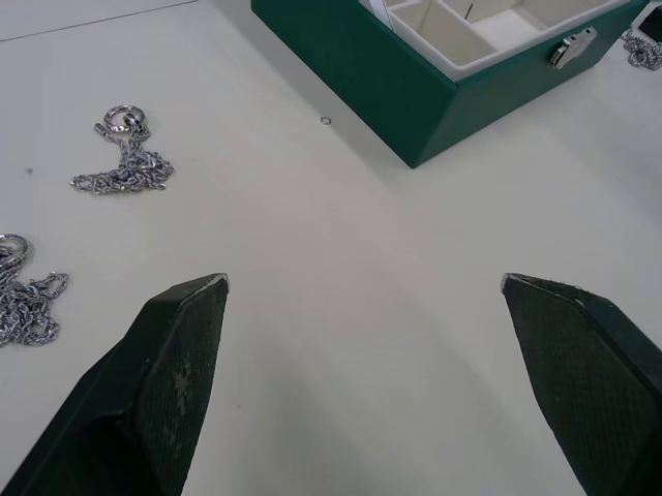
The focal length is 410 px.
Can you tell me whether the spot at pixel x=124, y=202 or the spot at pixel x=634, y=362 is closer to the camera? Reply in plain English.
The spot at pixel x=634, y=362, it seems.
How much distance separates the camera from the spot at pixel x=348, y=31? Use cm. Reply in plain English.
Roughly 21.2 cm from the viewpoint.
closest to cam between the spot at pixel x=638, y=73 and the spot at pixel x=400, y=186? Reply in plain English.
The spot at pixel x=400, y=186.
